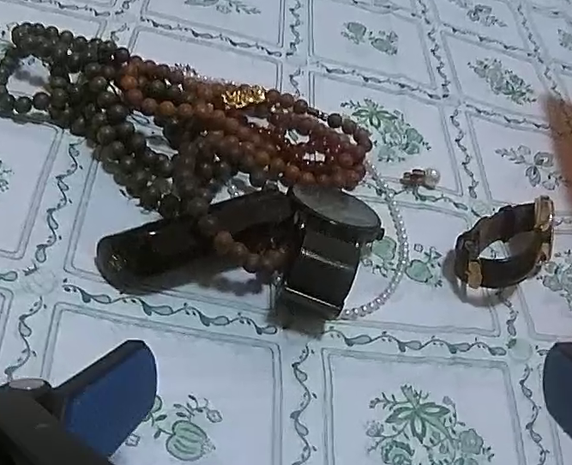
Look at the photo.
From the camera's viewpoint, the closer of the spot at <183, 334> and the spot at <56, 45> is the spot at <183, 334>.
distance from the spot at <183, 334> to the spot at <313, 389> is roughly 0.052 m
Relative to the spot at <313, 389>, the spot at <444, 310> is further back by 0.041 m.
